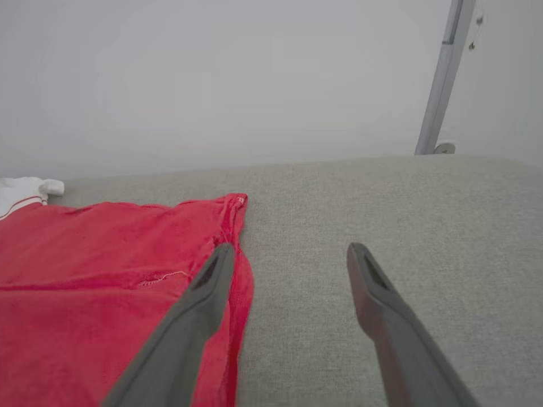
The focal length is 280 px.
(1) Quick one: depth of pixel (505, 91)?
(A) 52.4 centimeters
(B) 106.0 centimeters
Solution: A
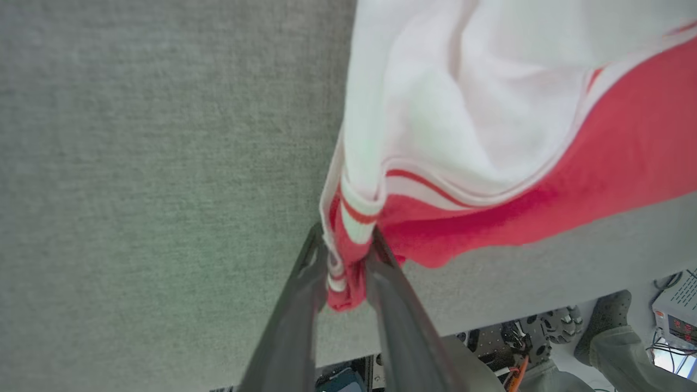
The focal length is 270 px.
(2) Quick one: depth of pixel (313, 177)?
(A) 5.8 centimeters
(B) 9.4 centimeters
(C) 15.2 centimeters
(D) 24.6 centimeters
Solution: B
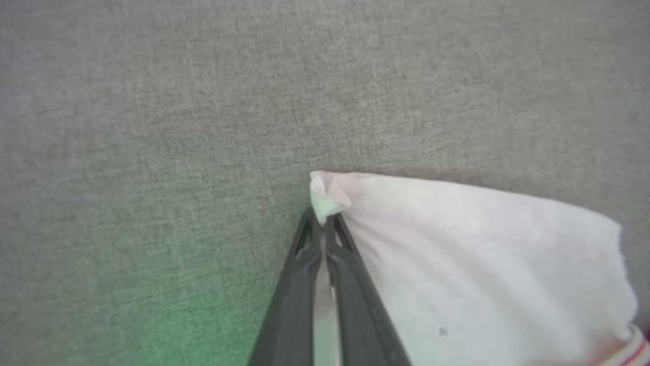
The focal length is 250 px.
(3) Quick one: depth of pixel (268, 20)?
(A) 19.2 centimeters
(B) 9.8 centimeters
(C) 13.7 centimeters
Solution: B
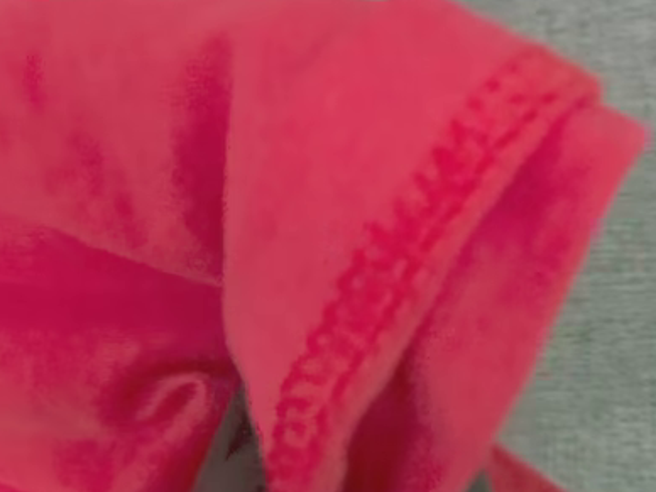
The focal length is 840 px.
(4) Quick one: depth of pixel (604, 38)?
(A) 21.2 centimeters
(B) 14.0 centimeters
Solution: B
